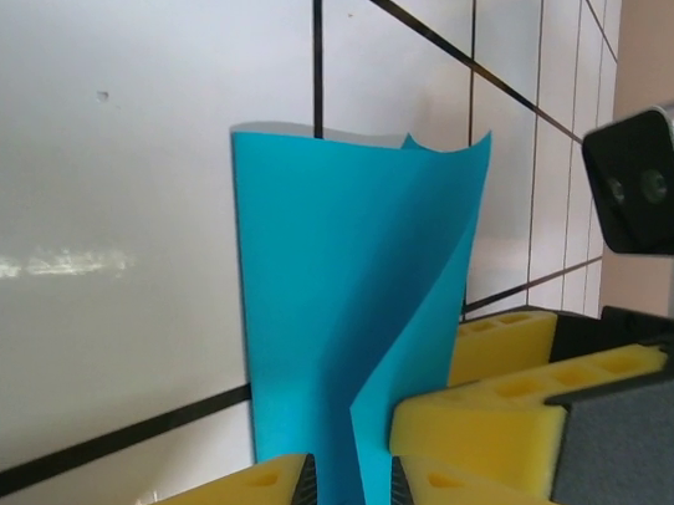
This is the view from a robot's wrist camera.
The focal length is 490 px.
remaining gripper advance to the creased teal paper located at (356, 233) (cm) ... 6
